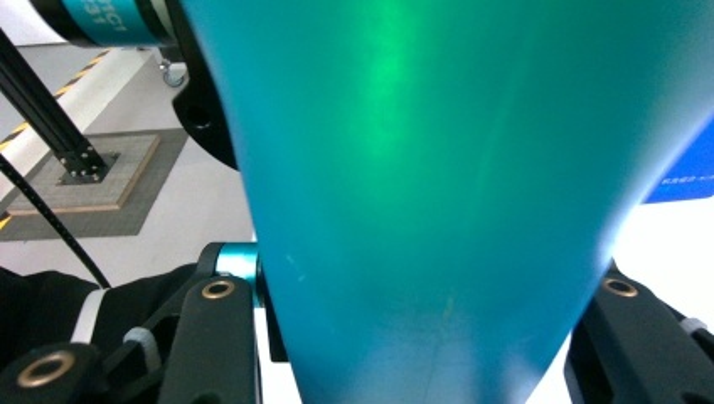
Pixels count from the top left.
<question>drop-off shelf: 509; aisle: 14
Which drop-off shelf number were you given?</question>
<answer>The drop-off shelf number is 509.</answer>
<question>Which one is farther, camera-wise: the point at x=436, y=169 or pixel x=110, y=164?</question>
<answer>pixel x=110, y=164</answer>
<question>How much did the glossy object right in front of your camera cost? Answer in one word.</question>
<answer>Unknown</answer>
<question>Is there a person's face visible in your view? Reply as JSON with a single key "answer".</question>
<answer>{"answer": "no"}</answer>
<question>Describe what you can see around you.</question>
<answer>A large, glossy teal-green object fills the middle of the view, with dark mechanical parts on both sides of it. Behind it on the left are a pale grey floor, a black post fixed to a base board, and yellow-and-black striped tape. A white surface and part of something blue show on the right.</answer>
